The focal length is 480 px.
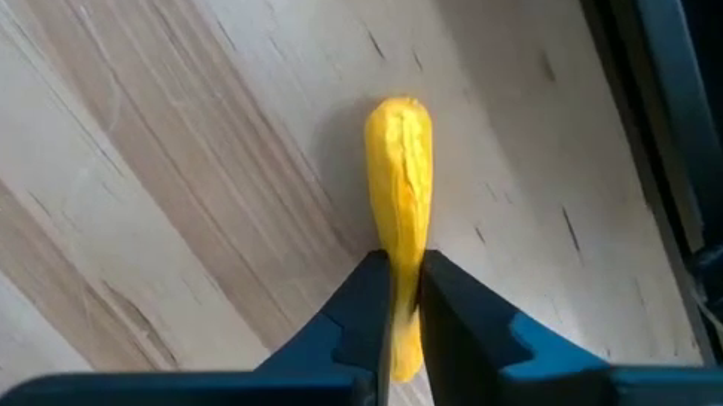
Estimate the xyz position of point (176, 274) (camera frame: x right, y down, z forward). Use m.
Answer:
(-0.046, 0.018, 0.119)

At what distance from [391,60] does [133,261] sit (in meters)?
0.08

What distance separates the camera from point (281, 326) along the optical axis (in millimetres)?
124

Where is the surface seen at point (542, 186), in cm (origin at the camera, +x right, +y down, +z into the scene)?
(4.1, -0.4, 11.0)

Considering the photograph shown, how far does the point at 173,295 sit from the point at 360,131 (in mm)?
63

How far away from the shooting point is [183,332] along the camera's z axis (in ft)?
0.41

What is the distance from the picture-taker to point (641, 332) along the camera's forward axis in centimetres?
12.4

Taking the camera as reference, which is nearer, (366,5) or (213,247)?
(366,5)

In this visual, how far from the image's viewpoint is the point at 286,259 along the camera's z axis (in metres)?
0.12

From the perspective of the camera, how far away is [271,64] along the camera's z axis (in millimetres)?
100

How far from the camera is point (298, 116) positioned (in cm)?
10.4

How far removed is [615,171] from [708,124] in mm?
28

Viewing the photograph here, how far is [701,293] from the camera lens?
0.09 meters

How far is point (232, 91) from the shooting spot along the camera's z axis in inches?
4.03

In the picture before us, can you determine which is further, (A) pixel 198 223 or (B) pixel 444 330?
(A) pixel 198 223

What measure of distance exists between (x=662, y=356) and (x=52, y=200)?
158 millimetres

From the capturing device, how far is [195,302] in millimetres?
122

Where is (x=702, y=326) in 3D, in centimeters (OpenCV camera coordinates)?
(8.3, 3.0, 11.7)

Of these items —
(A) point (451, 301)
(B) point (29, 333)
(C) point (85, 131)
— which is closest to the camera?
(A) point (451, 301)

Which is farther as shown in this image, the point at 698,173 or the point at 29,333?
the point at 29,333

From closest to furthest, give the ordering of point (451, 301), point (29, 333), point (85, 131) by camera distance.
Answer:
1. point (451, 301)
2. point (85, 131)
3. point (29, 333)

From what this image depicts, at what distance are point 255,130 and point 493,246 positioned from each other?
0.201 feet

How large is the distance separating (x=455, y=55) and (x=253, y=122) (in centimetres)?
4.5
